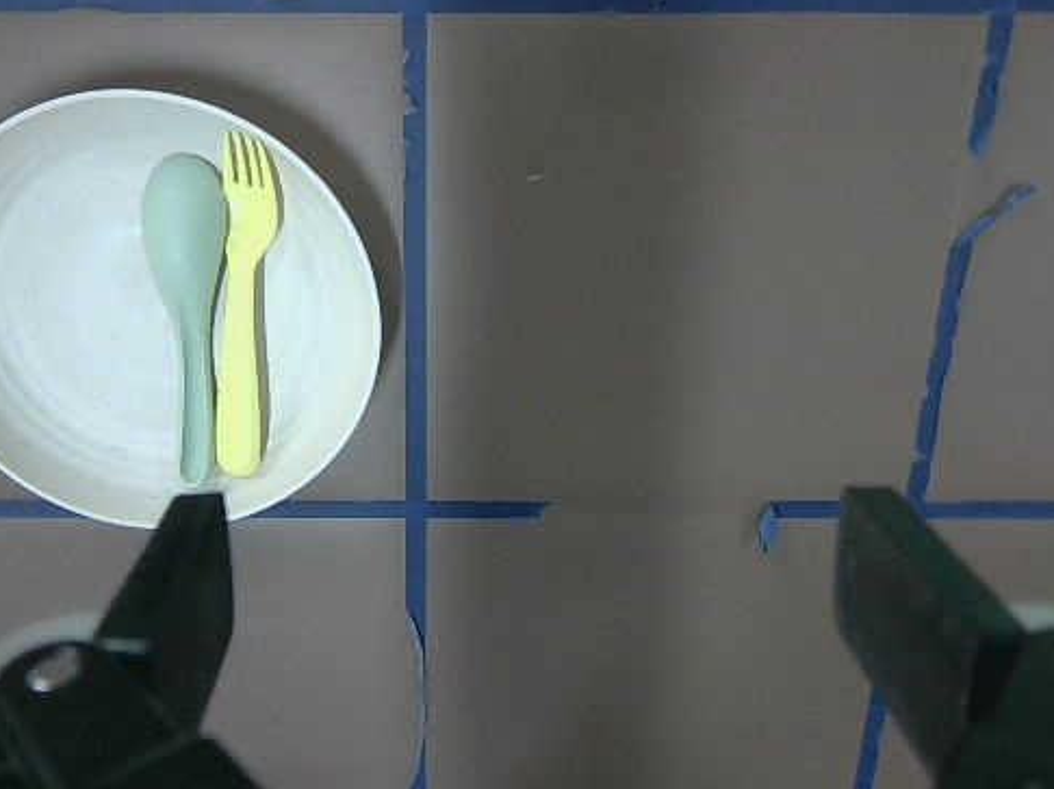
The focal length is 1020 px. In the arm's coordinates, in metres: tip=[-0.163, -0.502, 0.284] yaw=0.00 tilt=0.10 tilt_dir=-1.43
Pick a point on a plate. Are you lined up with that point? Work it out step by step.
Plate: pixel (42, 326)
Going straight down, the gripper lands at: (489, 156)
Error right in the image ≈ -0.200 m
Error up in the image ≈ -0.072 m
Image right, in the arm's axes = (cos(yaw), sin(yaw)) = (cos(0.00), sin(0.00)) = (1.000, 0.000)
Image up, in the arm's axes = (-sin(yaw), cos(yaw)) = (0.000, 1.000)
Move = error right × image right + error up × image up = -0.200 × (1.000, 0.000) + (-0.072) × (0.000, 1.000) = (-0.200, -0.072) m
New position = tip + move = (-0.163, -0.502) + (-0.200, -0.072) = (-0.363, -0.574) m
Length of the move = √((-0.200)² + (-0.072)²) = 0.213 m
Lined up (within 0.02 m)? 0.213 ≥ 0.02, so no
